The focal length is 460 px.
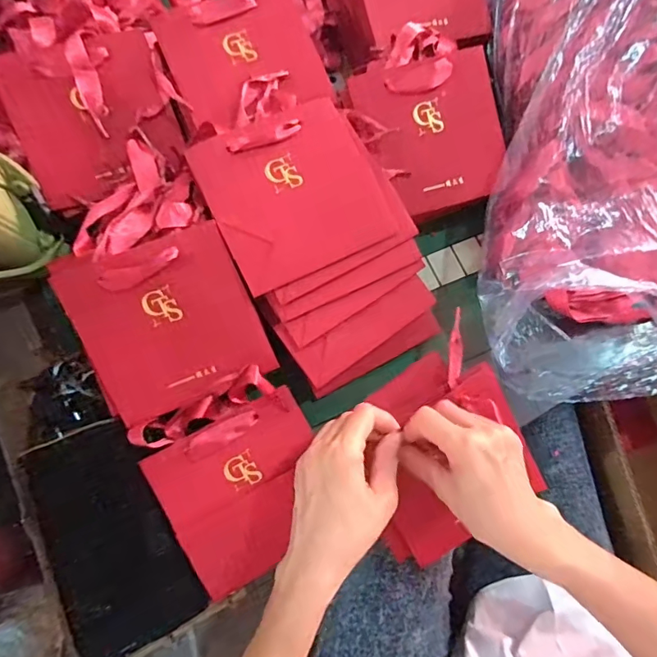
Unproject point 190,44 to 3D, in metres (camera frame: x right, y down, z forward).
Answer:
(-0.125, -0.268, 0.473)

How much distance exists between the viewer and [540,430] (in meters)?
0.51

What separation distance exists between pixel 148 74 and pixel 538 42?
1.280ft

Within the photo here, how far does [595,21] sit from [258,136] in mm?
329

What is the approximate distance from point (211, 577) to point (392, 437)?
0.21 m

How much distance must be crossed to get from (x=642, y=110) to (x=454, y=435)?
1.124 ft

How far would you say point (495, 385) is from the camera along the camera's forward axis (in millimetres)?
403

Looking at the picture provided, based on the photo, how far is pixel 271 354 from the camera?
1.438ft

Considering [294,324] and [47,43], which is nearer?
[294,324]

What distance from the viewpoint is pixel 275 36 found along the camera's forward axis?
0.48 metres

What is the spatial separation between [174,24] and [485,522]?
1.703 ft

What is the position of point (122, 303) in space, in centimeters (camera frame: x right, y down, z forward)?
(-16.7, -1.9, 42.2)

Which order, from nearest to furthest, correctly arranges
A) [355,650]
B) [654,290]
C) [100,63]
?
[654,290] → [355,650] → [100,63]

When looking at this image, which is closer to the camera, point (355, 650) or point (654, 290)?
point (654, 290)

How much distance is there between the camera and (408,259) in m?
0.42

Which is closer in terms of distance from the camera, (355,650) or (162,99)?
(355,650)

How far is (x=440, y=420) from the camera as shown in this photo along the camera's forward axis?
1.119ft

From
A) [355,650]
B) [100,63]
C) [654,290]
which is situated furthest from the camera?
[100,63]

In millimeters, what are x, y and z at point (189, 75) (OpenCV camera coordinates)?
(-126, -240, 475)

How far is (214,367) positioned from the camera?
43.8 cm

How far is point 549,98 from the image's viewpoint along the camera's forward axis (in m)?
0.42

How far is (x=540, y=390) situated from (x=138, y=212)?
1.336 feet

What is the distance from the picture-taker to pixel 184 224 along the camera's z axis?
41.9cm
